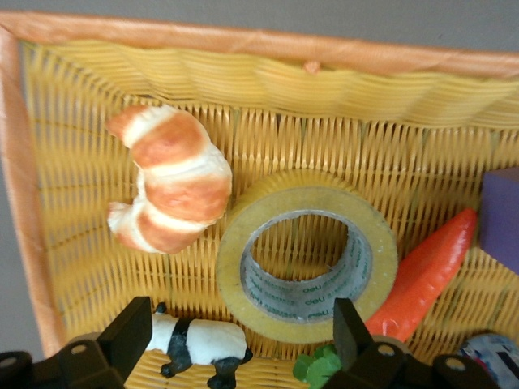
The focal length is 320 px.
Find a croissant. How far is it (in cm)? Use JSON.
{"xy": [184, 177], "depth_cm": 18.0}
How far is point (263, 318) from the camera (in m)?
0.21
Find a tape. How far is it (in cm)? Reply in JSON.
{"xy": [287, 311], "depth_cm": 21.8}
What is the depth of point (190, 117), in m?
0.19
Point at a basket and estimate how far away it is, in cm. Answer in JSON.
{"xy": [409, 123], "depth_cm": 21.0}
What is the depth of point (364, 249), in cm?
19.9
